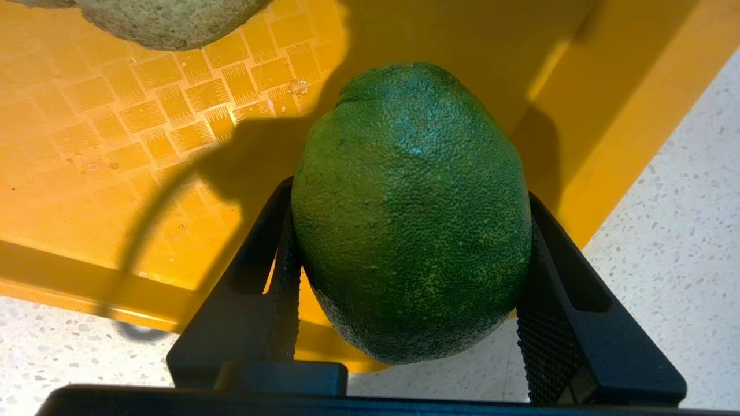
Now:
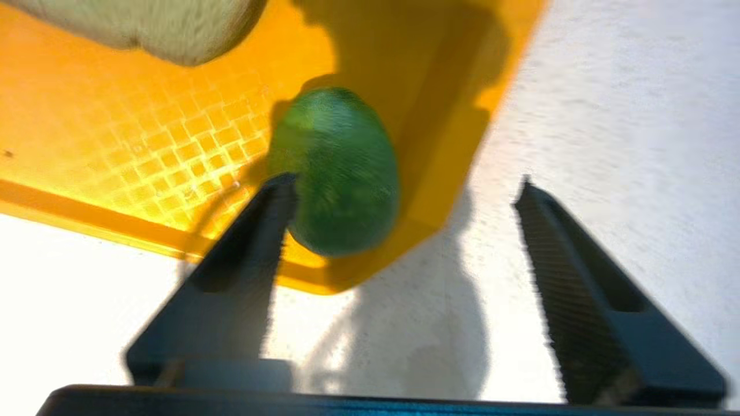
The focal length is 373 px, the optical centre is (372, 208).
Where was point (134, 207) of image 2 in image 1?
[93, 249]
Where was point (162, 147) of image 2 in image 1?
[133, 167]
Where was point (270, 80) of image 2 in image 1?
[309, 72]
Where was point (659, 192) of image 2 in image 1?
out of view
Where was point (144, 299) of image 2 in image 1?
[111, 361]
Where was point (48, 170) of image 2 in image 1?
out of view
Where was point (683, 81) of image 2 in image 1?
out of view
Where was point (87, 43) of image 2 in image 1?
out of view
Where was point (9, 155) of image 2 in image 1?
out of view
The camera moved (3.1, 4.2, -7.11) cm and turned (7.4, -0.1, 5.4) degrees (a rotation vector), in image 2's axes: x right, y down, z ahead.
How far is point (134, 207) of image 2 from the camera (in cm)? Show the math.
Match in image 1: (93, 249)
Lens distortion: small
Without the rotation = (93, 249) rotated by (-7.4, 0.1, -5.4) degrees = (94, 326)
Shift in y = 326 - 207 = 119 px
Pixels from centre = 326 - 208 = 118 px
Depth = (focal length * move down - pixels from centre * move ahead) / shift = (373 * 4.2 - 118 * (-7.11)) / 119 = (1566.6 - (-838.98)) / 119 = 2405.58 / 119 = 20.2 cm
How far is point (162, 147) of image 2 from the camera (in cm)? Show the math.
Match in image 1: (133, 167)
Lens distortion: small
Without the rotation = (133, 167) rotated by (-7.4, 0.1, -5.4) degrees = (134, 238)
Shift in y = 238 - 147 = 91 px
Pixels from centre = 238 - 208 = 30 px
Depth = (focal length * move down - pixels from centre * move ahead) / shift = (373 * 4.2 - 30 * (-7.11)) / 91 = (1566.6 - (-213.3)) / 91 = 1779.9 / 91 = 19.6 cm
